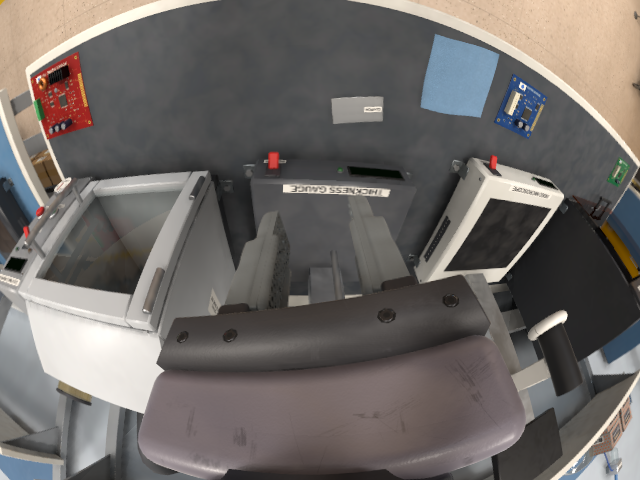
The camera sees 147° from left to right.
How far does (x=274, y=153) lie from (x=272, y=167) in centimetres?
2.0

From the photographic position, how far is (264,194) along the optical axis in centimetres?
33.4

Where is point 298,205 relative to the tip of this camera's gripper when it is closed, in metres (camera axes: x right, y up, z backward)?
(-0.029, 0.039, -0.199)

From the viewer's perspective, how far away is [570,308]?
16.57 inches

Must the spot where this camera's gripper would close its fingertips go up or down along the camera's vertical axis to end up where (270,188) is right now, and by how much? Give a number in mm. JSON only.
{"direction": "up", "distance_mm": 59}

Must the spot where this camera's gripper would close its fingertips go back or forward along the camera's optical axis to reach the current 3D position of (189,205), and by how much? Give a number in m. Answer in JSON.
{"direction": "forward", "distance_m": 0.135}

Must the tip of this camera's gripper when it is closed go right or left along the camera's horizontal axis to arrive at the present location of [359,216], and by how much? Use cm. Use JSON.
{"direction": "right", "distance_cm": 2.1}

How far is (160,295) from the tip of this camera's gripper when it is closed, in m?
0.176

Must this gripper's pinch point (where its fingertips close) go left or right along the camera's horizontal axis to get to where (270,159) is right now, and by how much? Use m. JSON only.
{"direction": "left", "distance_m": 0.067}

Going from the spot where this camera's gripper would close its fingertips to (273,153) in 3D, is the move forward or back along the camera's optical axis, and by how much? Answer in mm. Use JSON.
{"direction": "forward", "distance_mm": 171}

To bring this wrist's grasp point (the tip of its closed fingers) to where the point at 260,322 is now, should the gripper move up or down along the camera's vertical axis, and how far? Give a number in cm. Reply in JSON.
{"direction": "down", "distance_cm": 3.4}

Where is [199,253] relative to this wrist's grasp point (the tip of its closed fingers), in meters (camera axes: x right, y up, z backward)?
(-0.164, -0.029, -0.161)

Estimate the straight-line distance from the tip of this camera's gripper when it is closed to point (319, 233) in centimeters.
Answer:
24.4

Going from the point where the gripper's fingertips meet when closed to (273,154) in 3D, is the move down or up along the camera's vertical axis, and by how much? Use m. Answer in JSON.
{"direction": "up", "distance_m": 0.107}

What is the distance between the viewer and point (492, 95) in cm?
29.0

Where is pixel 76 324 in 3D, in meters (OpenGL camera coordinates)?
(-0.281, -0.098, -0.177)

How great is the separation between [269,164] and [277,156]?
1.6 centimetres

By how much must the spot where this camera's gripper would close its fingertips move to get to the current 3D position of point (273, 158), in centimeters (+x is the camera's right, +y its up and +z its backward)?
(-6.3, 10.2, -17.4)

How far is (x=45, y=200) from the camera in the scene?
36.4 centimetres
